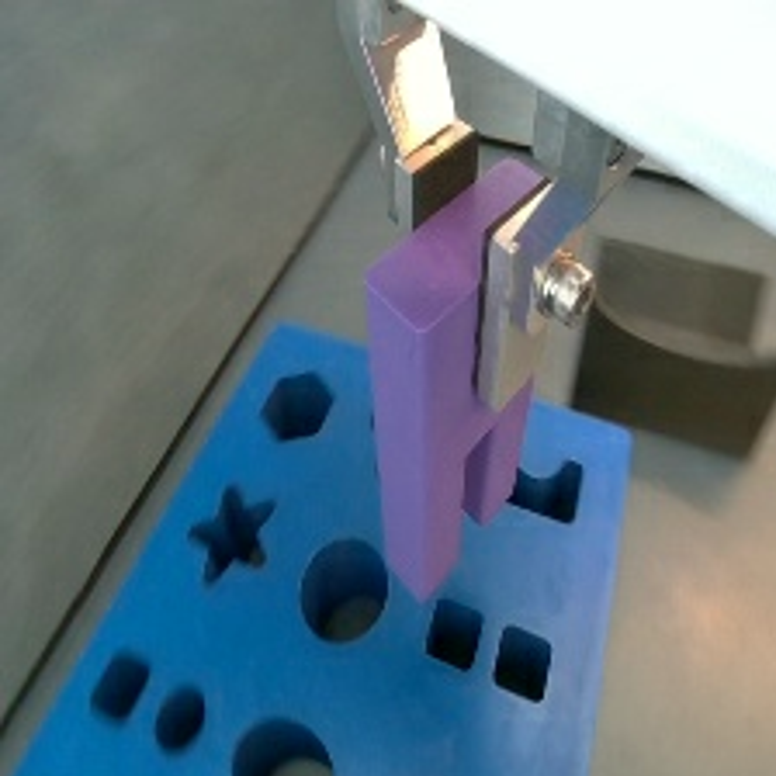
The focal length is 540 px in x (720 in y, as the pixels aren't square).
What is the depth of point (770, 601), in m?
0.31
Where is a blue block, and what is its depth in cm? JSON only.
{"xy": [233, 653], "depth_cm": 25.2}
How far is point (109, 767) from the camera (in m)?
0.23
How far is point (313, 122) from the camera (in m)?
0.49
